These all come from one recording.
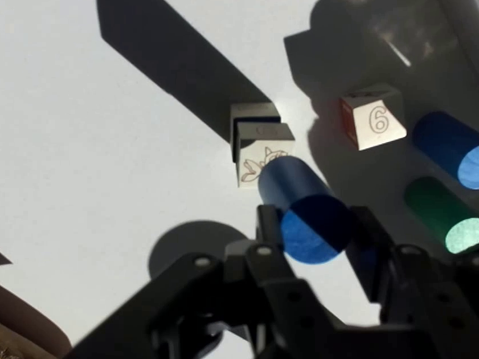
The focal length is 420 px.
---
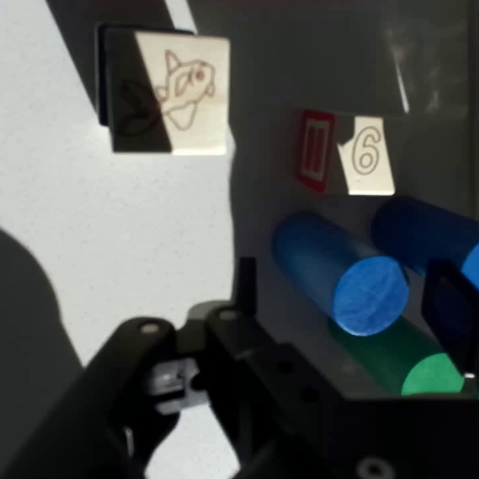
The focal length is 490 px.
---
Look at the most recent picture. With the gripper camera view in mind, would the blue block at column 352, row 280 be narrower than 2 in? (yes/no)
yes
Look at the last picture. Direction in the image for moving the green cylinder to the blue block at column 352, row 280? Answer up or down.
up
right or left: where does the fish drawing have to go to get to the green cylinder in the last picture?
right
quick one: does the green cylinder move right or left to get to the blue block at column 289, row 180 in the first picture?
left
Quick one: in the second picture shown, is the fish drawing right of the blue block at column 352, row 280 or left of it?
left
